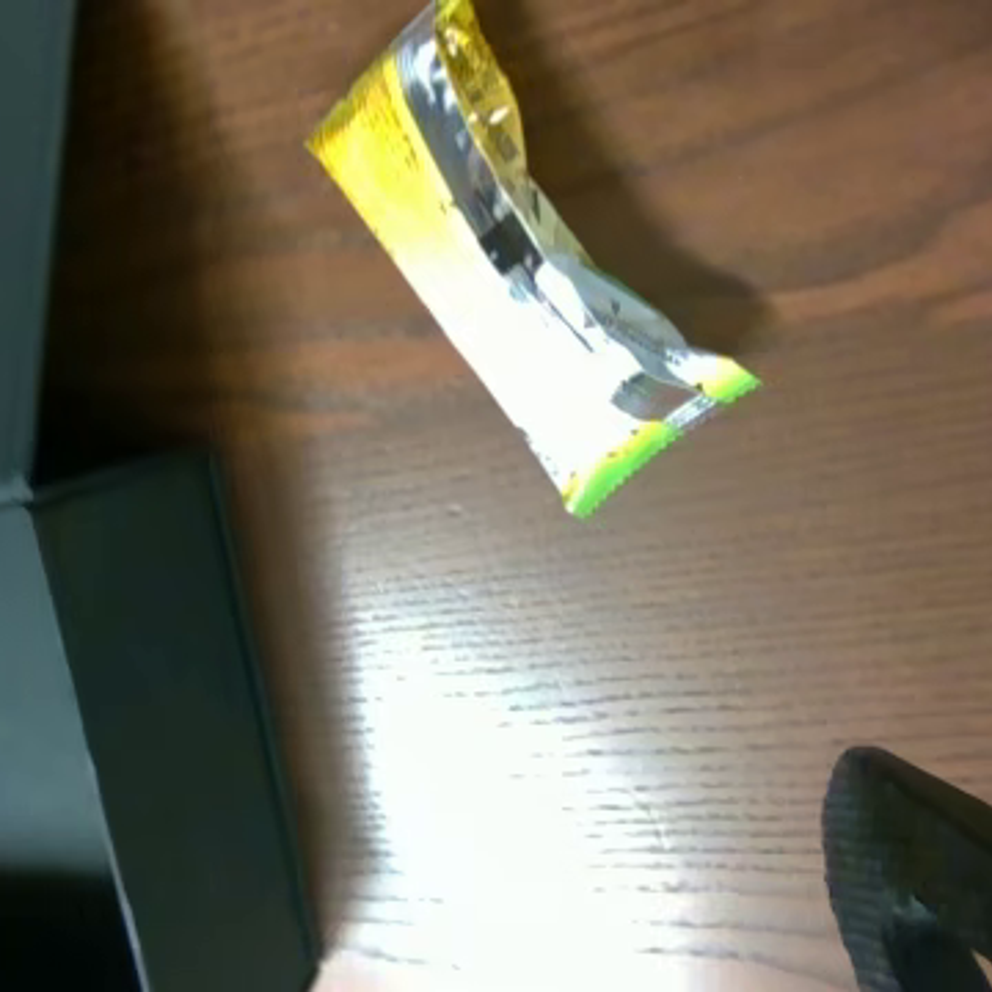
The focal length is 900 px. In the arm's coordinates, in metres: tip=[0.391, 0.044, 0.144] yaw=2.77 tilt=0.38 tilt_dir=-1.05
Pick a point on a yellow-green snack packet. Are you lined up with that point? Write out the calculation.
Yellow-green snack packet: pixel (591, 370)
Where the gripper would land: (553, 518)
Gap right in the picture ≈ 0.010 m
Gap up in the picture ≈ 0.040 m
Picture right, in the arm's axes = (cos(yaw), sin(yaw)) = (cos(2.77), sin(2.77)) = (-0.932, 0.363)
Picture up, in the arm's axes = (-sin(yaw), cos(yaw)) = (-0.363, -0.932)
Move = gap right × picture right + gap up × picture up = 0.010 × (-0.932, 0.363) + 0.040 × (-0.363, -0.932) = (-0.024, -0.034) m
Goal = tip + move = (0.391, 0.044) + (-0.024, -0.034) = (0.367, 0.010) m
Length of the move = √((-0.024)² + (-0.034)²) = 0.042 m
Lined up (within 0.02 m)? 0.042 ≥ 0.02, so no
